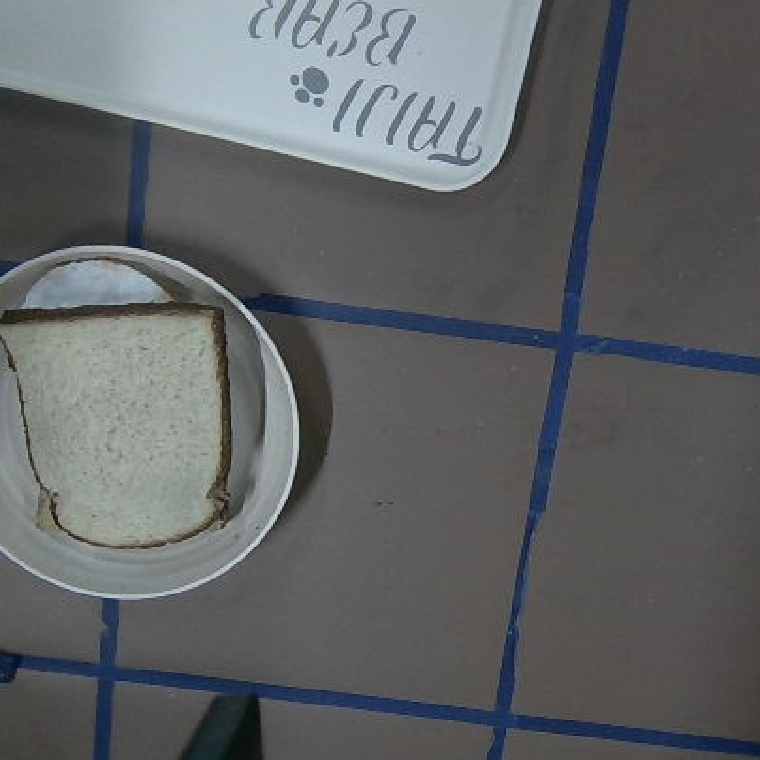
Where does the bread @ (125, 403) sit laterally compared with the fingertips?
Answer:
left 19.3cm
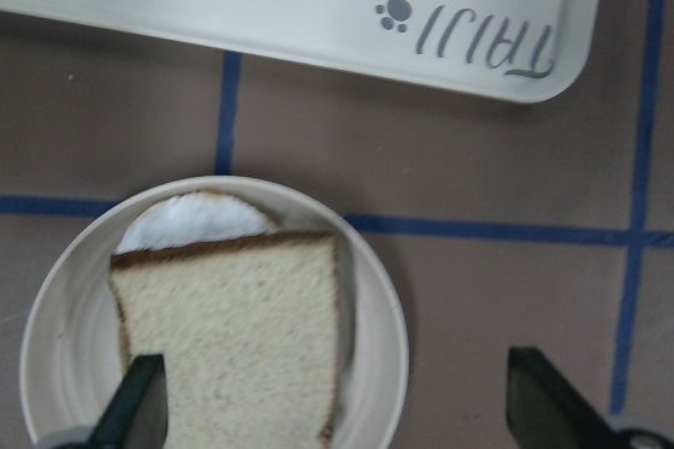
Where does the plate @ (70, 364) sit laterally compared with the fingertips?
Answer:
left 13.0cm
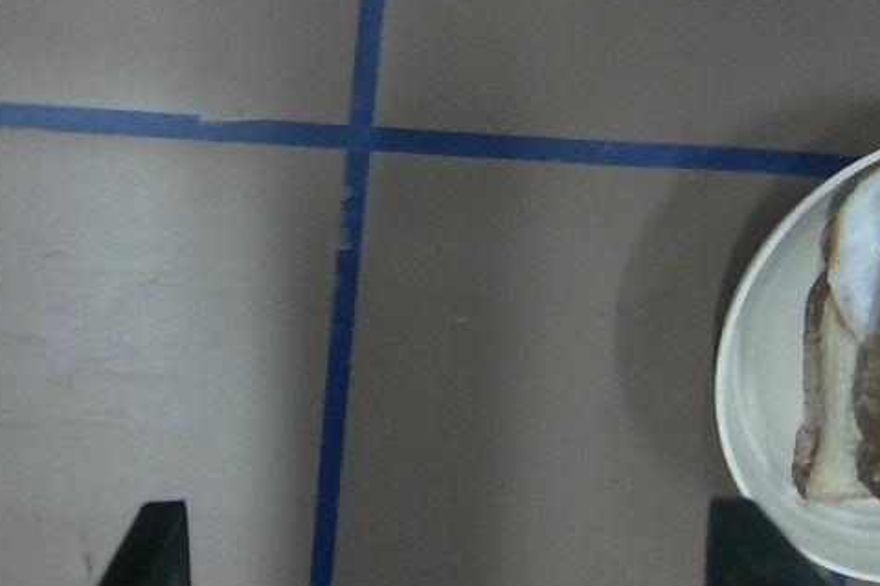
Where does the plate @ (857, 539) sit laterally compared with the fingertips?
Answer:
right 19.9cm
